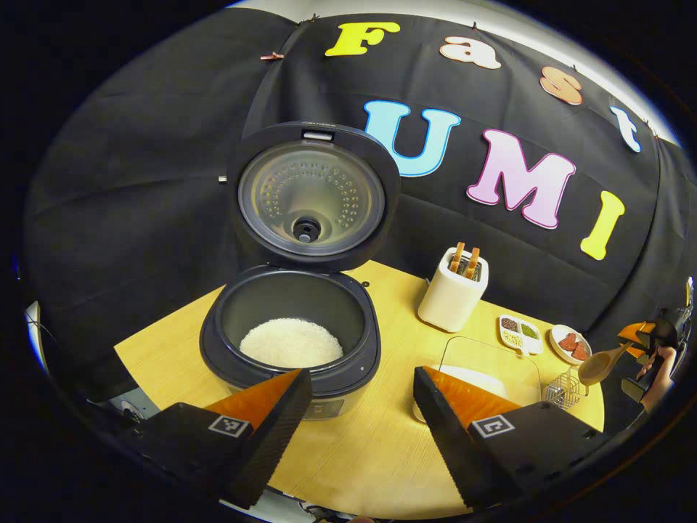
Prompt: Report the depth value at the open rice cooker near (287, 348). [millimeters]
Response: about 330 millimeters

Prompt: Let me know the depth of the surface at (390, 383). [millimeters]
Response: about 359 millimeters

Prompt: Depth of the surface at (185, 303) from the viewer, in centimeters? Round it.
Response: about 78 centimeters

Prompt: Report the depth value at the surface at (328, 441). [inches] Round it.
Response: about 9 inches

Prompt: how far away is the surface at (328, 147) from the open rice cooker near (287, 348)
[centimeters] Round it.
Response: about 32 centimeters

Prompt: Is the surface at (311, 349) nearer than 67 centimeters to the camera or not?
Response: yes

